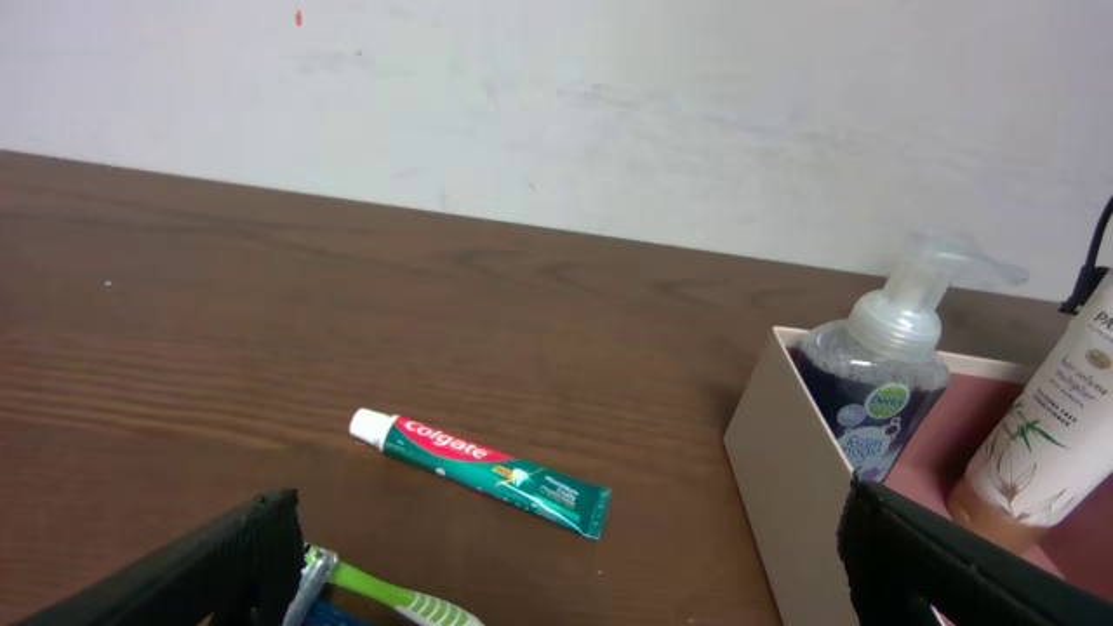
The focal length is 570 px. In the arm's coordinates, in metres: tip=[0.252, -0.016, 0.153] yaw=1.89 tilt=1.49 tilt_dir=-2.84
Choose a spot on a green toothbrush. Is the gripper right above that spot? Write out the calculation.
Green toothbrush: pixel (392, 597)
Spot straight below the gripper: below the picture
Gap right in the picture ≈ -0.041 m
Gap up in the picture ≈ 0.078 m
Picture right, in the arm's axes = (cos(yaw), sin(yaw)) = (cos(1.89), sin(1.89)) = (-0.314, 0.949)
Picture up, in the arm's axes = (-sin(yaw), cos(yaw)) = (-0.949, -0.314)
Move = gap right × picture right + gap up × picture up = -0.041 × (-0.314, 0.949) + 0.078 × (-0.949, -0.314) = (-0.061, -0.063) m
New position = tip + move = (0.252, -0.016) + (-0.061, -0.063) = (0.191, -0.079) m
Length of the move = √((-0.061)² + (-0.063)²) = 0.088 m
Lined up (within 0.02 m)? 0.088 ≥ 0.02, so no
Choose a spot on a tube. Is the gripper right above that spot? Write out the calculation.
Tube: pixel (566, 501)
Spot straight below the gripper: below the picture
Gap right in the picture ≈ 0.034 m
Gap up in the picture ≈ 0.139 m
Picture right, in the arm's axes = (cos(yaw), sin(yaw)) = (cos(1.89), sin(1.89)) = (-0.314, 0.949)
Picture up, in the arm's axes = (-sin(yaw), cos(yaw)) = (-0.949, -0.314)
Move = gap right × picture right + gap up × picture up = 0.034 × (-0.314, 0.949) + 0.139 × (-0.949, -0.314) = (-0.143, -0.011) m
New position = tip + move = (0.252, -0.016) + (-0.143, -0.011) = (0.109, -0.027) m
Length of the move = √((-0.143)² + (-0.011)²) = 0.143 m
Lined up (within 0.02 m)? 0.143 ≥ 0.02, so no
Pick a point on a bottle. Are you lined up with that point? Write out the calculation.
Bottle: pixel (875, 374)
Spot straight below the gripper: below the picture
Gap right in the picture ≈ 0.174 m
Gap up in the picture ≈ 0.165 m
Picture right, in the arm's axes = (cos(yaw), sin(yaw)) = (cos(1.89), sin(1.89)) = (-0.314, 0.949)
Picture up, in the arm's axes = (-sin(yaw), cos(yaw)) = (-0.949, -0.314)
Move = gap right × picture right + gap up × picture up = 0.174 × (-0.314, 0.949) + 0.165 × (-0.949, -0.314) = (-0.211, 0.113) m
New position = tip + move = (0.252, -0.016) + (-0.211, 0.113) = (0.041, 0.097) m
Length of the move = √((-0.211)² + 0.113²) = 0.239 m
Lined up (within 0.02 m)? 0.239 ≥ 0.02, so no
